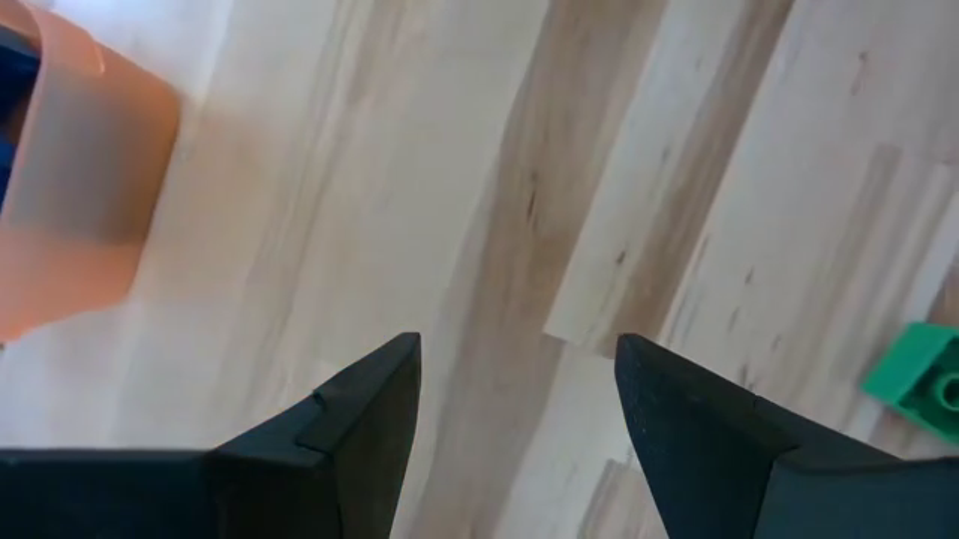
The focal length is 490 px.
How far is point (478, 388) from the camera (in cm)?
20.9
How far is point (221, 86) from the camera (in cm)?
21.6
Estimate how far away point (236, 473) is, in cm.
3.5
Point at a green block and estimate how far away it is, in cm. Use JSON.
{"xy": [922, 373], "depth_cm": 16.1}
